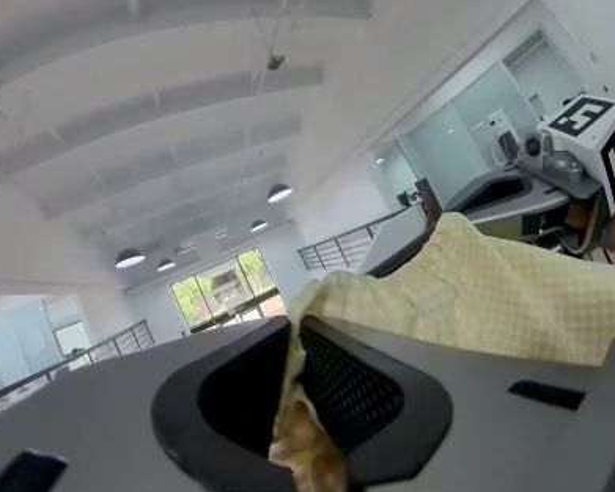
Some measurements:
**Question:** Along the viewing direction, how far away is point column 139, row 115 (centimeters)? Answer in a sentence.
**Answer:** The z-distance from the camera to point column 139, row 115 is 256.2cm.

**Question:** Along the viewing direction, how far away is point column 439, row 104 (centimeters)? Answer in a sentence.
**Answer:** The z-distance from the camera to point column 439, row 104 is 394.4cm.

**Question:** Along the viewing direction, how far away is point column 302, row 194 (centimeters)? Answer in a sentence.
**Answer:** The z-distance from the camera to point column 302, row 194 is 689.4cm.

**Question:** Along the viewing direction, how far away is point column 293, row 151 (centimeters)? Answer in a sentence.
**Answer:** The z-distance from the camera to point column 293, row 151 is 613.0cm.

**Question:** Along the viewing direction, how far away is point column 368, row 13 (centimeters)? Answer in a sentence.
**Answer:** The z-distance from the camera to point column 368, row 13 is 226.3cm.

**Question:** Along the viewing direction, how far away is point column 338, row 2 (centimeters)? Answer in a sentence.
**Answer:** The z-distance from the camera to point column 338, row 2 is 202.5cm.

